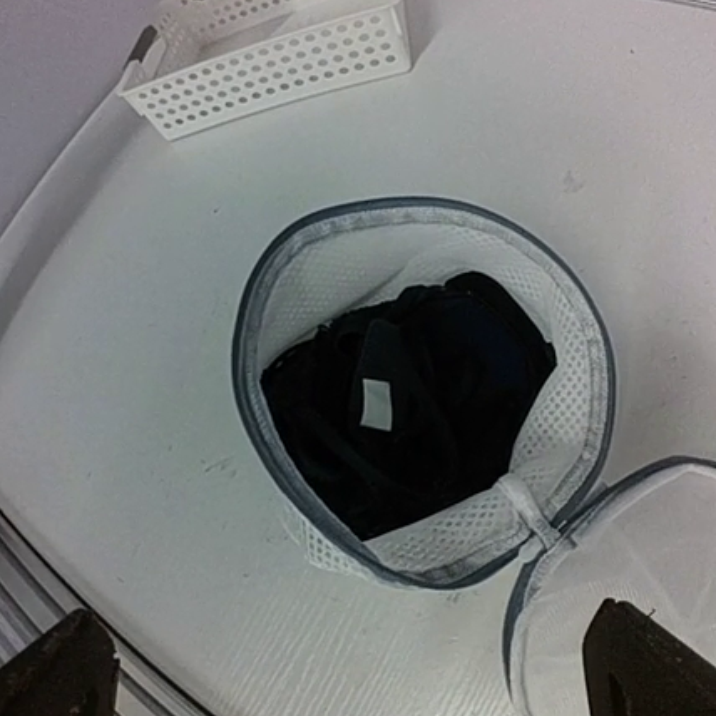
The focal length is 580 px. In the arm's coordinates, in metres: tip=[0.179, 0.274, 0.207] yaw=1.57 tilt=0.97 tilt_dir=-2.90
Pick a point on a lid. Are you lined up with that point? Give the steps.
Lid: pixel (683, 541)
Where the gripper would land if lowered straight down: (492, 629)
Gap right in the picture ≈ 0.096 m
Gap up in the picture ≈ 0.027 m
Picture right, in the arm's axes = (cos(yaw), sin(yaw)) = (cos(1.57), sin(1.57)) = (0.001, 1.000)
Picture up, in the arm's axes = (-sin(yaw), cos(yaw)) = (-1.000, 0.001)
Move = gap right × picture right + gap up × picture up = 0.096 × (0.001, 1.000) + 0.027 × (-1.000, 0.001) = (-0.027, 0.096) m
New position = tip + move = (0.179, 0.274) + (-0.027, 0.096) = (0.152, 0.370) m
Length of the move = √((-0.027)² + 0.096²) = 0.100 m
Lined up (within 0.02 m)? 0.100 ≥ 0.02, so no
